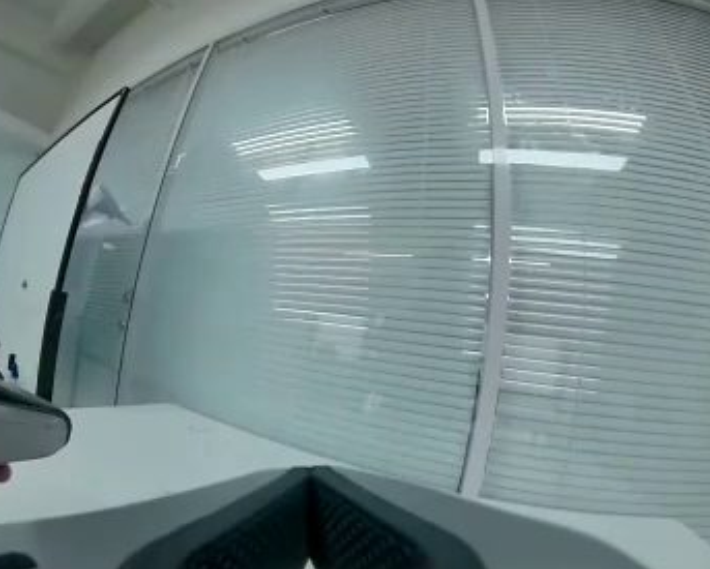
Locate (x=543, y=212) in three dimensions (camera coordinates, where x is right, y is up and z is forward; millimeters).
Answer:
(340, 134, 531)

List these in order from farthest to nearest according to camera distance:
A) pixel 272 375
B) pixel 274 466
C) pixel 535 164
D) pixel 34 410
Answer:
pixel 272 375 → pixel 535 164 → pixel 274 466 → pixel 34 410

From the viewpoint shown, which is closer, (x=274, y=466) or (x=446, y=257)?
(x=274, y=466)

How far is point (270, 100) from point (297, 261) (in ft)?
1.843

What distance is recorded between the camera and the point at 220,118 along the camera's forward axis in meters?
0.947

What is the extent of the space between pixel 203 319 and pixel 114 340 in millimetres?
434

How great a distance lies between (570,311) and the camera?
0.477 metres

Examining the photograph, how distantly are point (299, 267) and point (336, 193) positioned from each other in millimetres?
190

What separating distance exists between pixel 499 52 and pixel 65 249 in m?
1.090

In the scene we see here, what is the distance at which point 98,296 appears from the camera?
3.124ft

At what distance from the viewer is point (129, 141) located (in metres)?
1.165

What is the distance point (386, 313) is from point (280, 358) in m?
0.251

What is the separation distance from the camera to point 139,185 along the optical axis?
1.020 m

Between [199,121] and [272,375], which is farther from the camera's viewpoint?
[199,121]

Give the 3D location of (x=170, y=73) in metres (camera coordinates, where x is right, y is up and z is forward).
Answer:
(-0.826, 1.028, 1.188)

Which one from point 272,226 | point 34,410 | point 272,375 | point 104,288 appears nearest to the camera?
point 34,410

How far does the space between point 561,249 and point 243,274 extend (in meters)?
0.680

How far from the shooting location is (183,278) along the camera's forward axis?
0.816 m

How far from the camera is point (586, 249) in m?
0.489

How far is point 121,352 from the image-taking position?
83.1 cm

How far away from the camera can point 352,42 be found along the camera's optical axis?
813mm

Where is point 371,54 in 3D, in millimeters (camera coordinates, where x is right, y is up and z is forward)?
(61, 631, 774)

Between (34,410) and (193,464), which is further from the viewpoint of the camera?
(193,464)
